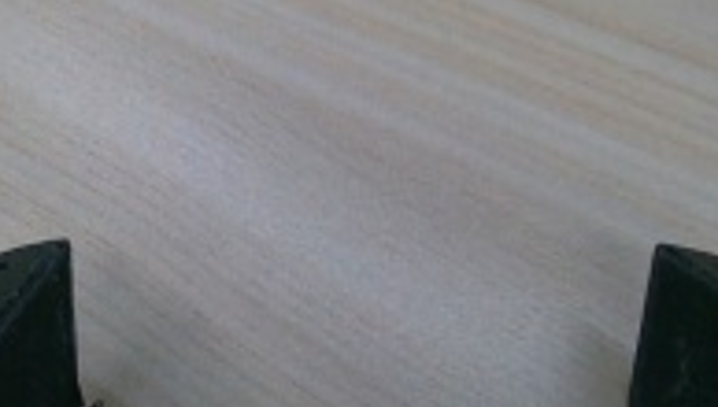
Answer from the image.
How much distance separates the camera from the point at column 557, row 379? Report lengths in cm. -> 11.0
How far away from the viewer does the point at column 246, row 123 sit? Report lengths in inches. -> 4.9
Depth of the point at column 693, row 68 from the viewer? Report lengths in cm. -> 13.6
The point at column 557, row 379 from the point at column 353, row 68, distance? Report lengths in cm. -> 5.7
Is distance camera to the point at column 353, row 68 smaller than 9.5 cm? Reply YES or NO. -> NO.
